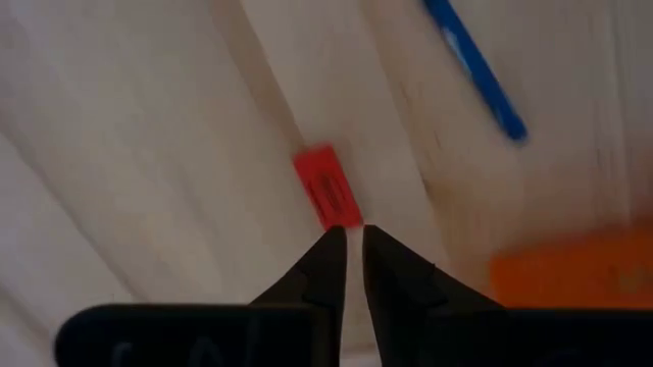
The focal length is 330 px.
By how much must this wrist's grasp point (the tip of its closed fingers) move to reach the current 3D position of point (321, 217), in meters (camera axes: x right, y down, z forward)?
(-0.014, -0.002, 0.072)

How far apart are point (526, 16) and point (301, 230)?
148 millimetres

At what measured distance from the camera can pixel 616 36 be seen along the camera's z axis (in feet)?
0.475

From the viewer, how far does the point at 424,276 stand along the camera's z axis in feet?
0.229

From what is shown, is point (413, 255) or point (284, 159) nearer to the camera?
point (413, 255)

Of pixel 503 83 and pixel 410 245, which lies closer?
pixel 503 83

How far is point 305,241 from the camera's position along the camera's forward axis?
0.188 meters

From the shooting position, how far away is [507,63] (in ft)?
0.492

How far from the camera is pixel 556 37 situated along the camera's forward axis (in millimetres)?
145

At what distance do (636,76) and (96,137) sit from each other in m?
0.263

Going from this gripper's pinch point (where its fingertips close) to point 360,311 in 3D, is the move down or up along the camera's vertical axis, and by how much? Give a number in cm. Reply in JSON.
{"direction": "down", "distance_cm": 5.9}

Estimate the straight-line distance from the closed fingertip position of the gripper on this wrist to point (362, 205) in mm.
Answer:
70

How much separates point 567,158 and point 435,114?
2.90 inches

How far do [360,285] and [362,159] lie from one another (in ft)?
0.262

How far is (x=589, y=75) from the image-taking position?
0.496 ft

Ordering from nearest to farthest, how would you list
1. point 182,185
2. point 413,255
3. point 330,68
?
point 413,255 → point 330,68 → point 182,185

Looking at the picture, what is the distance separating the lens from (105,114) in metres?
0.163

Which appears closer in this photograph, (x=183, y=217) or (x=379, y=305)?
(x=379, y=305)

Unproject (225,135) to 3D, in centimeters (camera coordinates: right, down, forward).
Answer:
(-5.2, -2.6, 16.6)

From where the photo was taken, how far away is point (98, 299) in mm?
209

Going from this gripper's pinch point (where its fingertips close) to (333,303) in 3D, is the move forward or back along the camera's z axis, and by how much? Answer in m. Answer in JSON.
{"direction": "back", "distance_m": 0.048}

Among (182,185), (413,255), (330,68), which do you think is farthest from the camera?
(182,185)

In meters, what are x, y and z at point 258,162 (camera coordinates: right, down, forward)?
(-0.036, -0.012, 0.171)

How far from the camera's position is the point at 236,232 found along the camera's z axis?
18.7 centimetres

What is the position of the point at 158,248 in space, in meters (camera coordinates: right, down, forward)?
(-0.100, 0.036, 0.192)

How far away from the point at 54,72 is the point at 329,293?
176 mm

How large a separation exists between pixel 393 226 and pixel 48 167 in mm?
189
